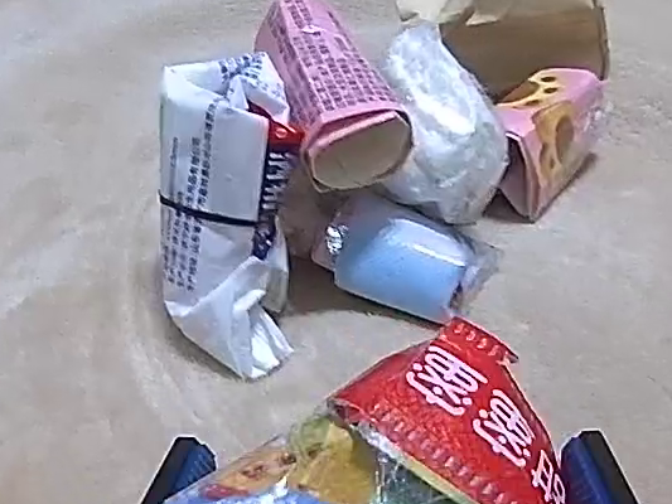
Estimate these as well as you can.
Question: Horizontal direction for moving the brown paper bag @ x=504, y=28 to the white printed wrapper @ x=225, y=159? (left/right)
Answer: left

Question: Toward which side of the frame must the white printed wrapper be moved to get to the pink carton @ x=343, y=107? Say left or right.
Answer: right

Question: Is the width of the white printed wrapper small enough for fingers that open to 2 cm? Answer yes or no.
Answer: no

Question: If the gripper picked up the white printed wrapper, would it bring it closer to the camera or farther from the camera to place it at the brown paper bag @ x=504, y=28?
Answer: farther

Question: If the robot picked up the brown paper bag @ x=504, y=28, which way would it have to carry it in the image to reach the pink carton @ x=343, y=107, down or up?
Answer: down

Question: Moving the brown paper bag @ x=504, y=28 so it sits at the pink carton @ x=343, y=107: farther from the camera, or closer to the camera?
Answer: closer

